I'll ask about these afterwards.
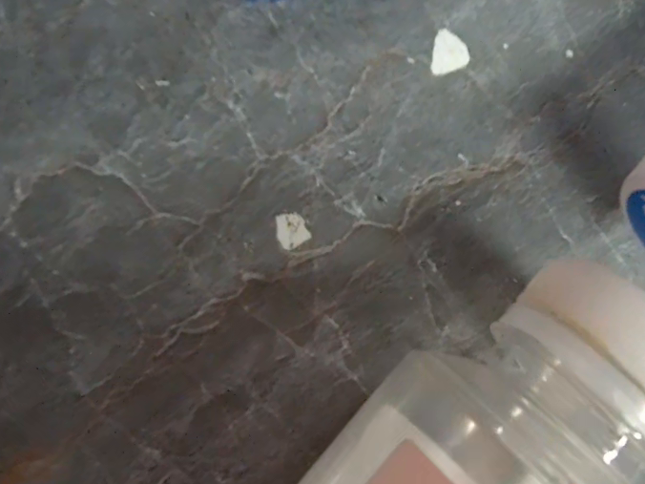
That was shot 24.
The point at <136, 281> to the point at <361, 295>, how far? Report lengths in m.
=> Roughly 0.045 metres in a straight line.
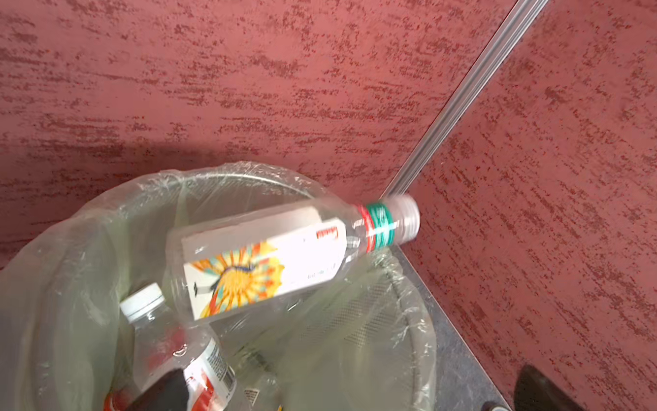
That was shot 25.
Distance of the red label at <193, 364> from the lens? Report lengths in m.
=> Looks like 0.299 metres.
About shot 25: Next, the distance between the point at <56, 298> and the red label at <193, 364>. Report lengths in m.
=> About 0.133 metres apart.
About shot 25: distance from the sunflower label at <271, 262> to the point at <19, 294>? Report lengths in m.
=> The distance is about 0.131 metres.
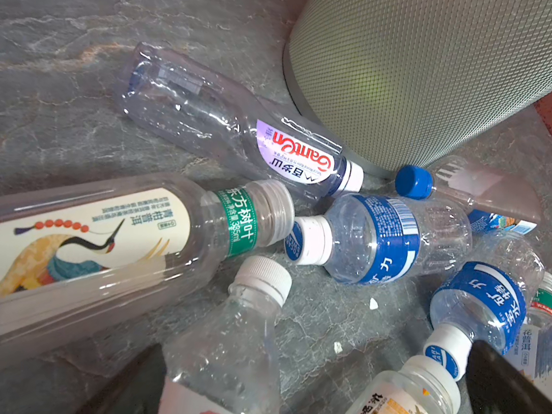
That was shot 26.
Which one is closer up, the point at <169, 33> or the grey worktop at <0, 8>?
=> I'd say the grey worktop at <0, 8>.
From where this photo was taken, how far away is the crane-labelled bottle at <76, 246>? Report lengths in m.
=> Estimated at 0.149 metres.
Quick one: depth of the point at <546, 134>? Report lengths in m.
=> 0.611 metres.
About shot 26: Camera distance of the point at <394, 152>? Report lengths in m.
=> Depth: 0.304 metres.
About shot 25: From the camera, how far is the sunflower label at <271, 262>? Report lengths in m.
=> About 0.237 metres.
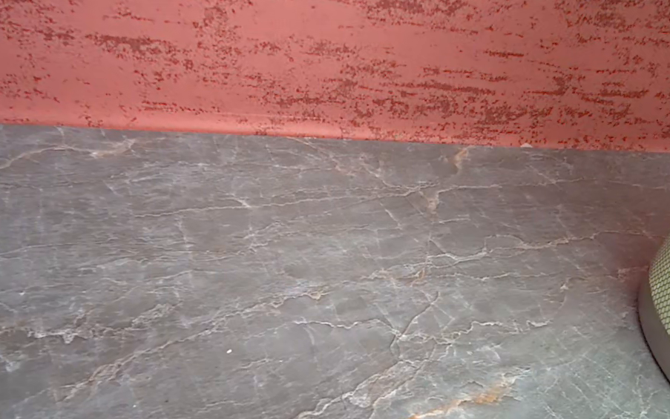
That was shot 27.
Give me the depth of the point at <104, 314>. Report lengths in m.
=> Close to 0.261 metres.
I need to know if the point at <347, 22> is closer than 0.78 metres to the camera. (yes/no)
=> Yes.
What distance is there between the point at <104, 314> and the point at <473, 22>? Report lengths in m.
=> About 0.348 metres apart.
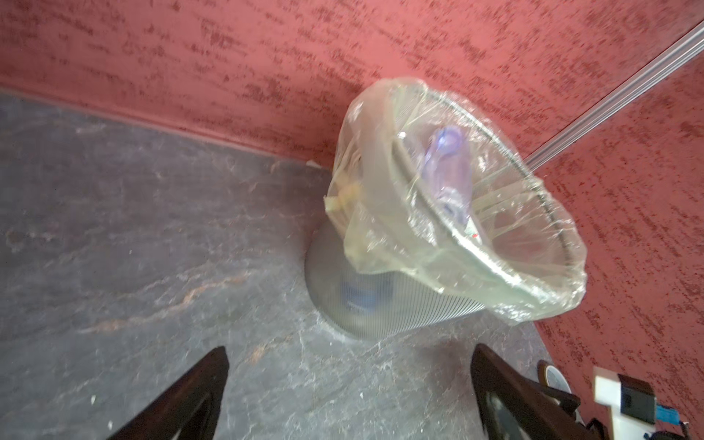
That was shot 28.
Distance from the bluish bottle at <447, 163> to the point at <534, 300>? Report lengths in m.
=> 0.174 metres or so.
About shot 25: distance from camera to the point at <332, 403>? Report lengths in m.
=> Close to 0.341 metres.
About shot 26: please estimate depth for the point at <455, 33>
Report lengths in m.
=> The camera is 0.200 metres from the point at <455, 33>.
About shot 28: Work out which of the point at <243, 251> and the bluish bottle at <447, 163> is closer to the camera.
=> It looks like the bluish bottle at <447, 163> is nearer.
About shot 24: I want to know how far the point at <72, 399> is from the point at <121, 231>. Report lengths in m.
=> My estimate is 0.032 metres.
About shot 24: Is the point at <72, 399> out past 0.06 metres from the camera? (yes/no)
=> Yes.
